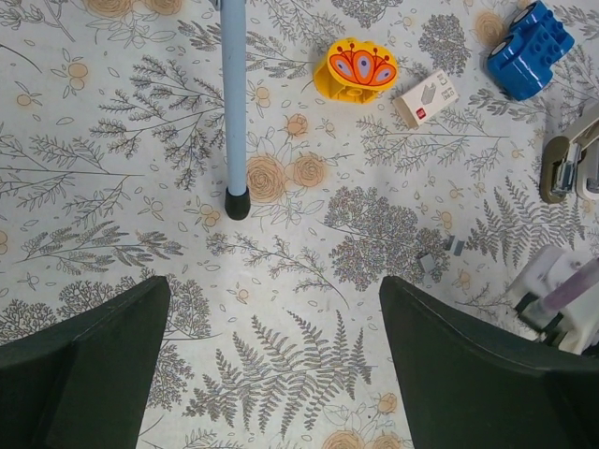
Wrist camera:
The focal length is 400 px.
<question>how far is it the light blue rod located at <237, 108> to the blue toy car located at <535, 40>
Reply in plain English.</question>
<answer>Taking depth into account, the light blue rod located at <237, 108> and the blue toy car located at <535, 40> are 31.5 cm apart.</answer>
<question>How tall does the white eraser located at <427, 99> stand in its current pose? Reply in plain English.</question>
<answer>As it sits, the white eraser located at <427, 99> is 1.7 cm tall.</answer>
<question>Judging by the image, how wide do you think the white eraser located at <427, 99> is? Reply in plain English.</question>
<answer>In reality, the white eraser located at <427, 99> is 3.0 cm wide.</answer>
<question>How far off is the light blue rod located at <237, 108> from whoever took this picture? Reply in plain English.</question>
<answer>From the viewpoint of this photo, the light blue rod located at <237, 108> is 24.1 cm away.</answer>
